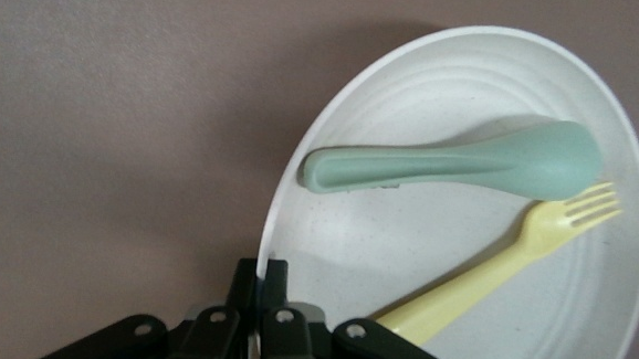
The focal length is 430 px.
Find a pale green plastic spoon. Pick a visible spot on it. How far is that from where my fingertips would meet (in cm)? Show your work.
Where the fingertips would meet: pixel (261, 301), depth ≈ 16.4 cm
Pale green plastic spoon: pixel (548, 161), depth ≈ 17.2 cm
Forward = object depth - fingertip depth = 17.2 - 16.4 = 0.8 cm
Right of the fingertips ≈ 11.6 cm
Down from the fingertips ≈ -5.3 cm
Straight-line distance = sqrt(forward^2 + right^2 + down^2) = sqrt(0.8^2 + 11.6^2 + (-5.3)^2) = 12.8 cm
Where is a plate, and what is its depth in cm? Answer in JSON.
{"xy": [548, 336], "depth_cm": 19.6}
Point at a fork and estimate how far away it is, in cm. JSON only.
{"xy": [554, 222], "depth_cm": 18.7}
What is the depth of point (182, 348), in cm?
9.9
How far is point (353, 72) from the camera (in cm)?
20.6
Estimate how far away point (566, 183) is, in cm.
17.4
